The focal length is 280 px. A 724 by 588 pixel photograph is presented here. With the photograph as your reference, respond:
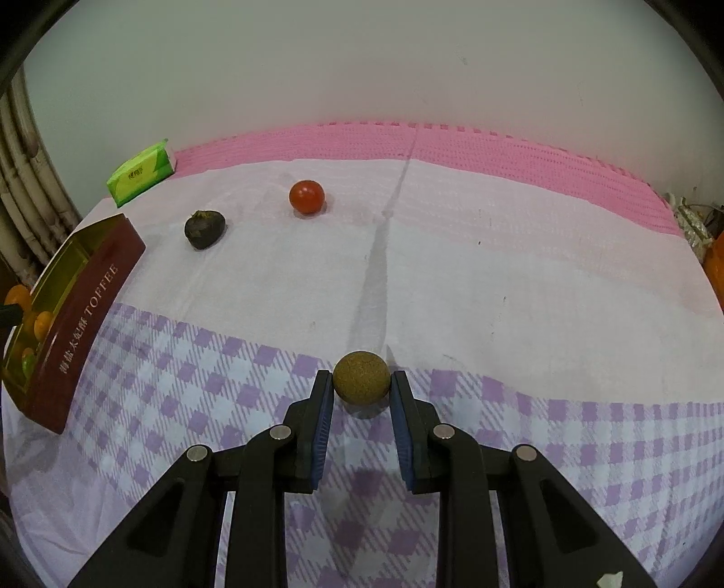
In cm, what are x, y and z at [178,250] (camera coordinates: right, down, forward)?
(-17.8, -5.5, 22.7)

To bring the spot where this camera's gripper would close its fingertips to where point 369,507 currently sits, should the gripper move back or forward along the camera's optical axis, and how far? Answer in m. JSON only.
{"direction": "back", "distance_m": 0.029}

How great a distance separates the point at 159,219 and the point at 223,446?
12.00 inches

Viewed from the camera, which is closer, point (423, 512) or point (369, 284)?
point (423, 512)

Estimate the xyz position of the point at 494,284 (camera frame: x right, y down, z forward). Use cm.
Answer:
(9.0, -1.5, 17.2)

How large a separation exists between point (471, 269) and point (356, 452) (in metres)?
0.138

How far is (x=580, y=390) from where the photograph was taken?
0.122m

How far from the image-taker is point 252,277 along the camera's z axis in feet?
0.638

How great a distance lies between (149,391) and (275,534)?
0.524 ft

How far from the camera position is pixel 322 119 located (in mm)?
391

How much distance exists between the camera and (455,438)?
0.074 metres

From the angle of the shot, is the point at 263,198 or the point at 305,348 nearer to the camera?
the point at 305,348

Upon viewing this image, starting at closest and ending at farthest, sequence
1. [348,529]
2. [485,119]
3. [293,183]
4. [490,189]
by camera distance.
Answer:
[348,529]
[490,189]
[293,183]
[485,119]

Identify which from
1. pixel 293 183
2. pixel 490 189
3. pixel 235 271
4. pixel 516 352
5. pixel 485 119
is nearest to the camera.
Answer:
pixel 516 352

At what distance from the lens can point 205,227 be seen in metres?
0.212

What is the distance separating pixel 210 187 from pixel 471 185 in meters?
0.313

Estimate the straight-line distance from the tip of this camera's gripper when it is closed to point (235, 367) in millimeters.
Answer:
79

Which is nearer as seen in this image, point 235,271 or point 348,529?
point 348,529

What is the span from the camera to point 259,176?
29.7 centimetres

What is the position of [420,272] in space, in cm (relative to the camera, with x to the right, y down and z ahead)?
(3.9, -2.2, 18.0)

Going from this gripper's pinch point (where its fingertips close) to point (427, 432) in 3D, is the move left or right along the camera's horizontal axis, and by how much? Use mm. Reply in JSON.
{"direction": "right", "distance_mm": 20}

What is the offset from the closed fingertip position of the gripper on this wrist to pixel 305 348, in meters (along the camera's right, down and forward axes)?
(-0.033, -0.013, 0.027)

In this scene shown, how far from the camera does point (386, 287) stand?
166 mm

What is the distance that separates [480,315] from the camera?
0.158m

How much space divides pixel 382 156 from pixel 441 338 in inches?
9.71

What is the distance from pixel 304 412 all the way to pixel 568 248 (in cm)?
24.1

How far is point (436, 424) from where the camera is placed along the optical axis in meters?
0.086
